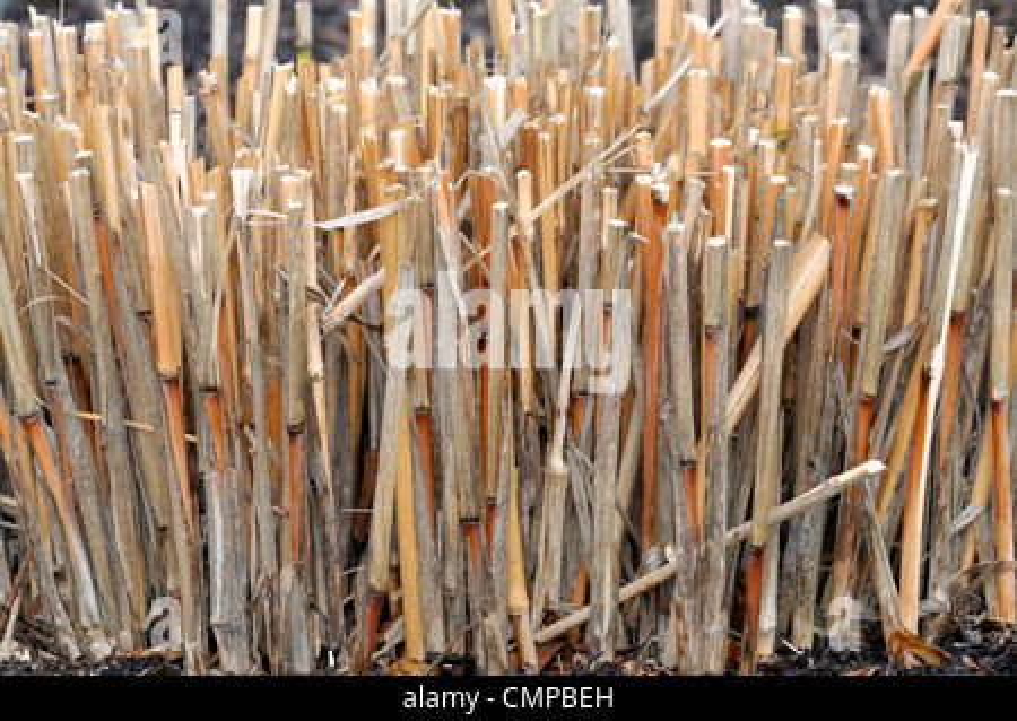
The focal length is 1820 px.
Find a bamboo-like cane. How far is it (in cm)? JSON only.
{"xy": [932, 394], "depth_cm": 91.1}
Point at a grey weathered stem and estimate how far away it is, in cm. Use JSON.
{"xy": [715, 459], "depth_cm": 88.3}
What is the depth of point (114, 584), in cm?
97.2
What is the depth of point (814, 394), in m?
0.927
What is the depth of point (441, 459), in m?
0.918
